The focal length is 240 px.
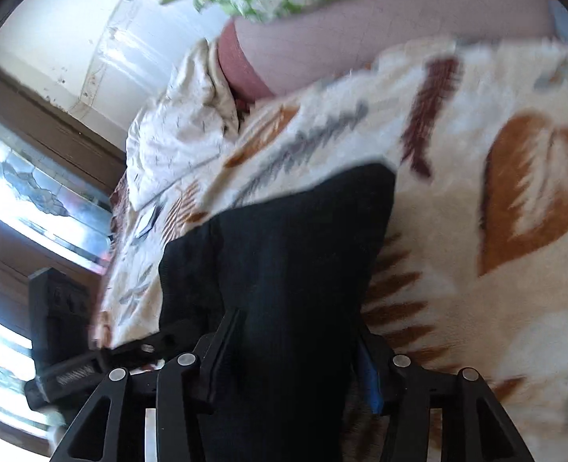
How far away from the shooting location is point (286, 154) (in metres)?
0.29

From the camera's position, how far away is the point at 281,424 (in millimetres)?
74

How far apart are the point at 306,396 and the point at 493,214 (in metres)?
0.15

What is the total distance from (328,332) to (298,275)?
29 millimetres

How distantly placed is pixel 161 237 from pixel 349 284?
39.9 cm

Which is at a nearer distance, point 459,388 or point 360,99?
point 459,388

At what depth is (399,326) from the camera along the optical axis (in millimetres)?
127

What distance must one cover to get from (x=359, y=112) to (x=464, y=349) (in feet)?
0.82

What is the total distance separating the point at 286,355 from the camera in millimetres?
88

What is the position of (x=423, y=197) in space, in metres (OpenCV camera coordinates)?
(0.100, -0.026, 0.155)

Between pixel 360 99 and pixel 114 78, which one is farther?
pixel 114 78

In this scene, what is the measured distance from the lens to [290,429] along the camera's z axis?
0.238 feet

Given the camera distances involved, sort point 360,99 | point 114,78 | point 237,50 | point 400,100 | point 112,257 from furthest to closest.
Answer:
point 114,78 → point 112,257 → point 237,50 → point 360,99 → point 400,100

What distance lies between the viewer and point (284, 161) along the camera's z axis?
0.28m

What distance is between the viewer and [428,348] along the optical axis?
0.11m

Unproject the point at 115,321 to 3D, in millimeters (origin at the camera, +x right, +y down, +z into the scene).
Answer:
(-355, 181, 393)

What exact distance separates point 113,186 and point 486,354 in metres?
1.31

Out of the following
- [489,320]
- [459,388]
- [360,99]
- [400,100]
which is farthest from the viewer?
[360,99]

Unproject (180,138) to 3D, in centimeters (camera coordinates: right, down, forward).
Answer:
(-20.1, -18.3, 42.1)

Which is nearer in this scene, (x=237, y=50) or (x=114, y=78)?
(x=237, y=50)

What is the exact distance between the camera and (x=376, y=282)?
15.0 cm

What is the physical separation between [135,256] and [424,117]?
0.57 meters

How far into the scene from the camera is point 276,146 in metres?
0.32
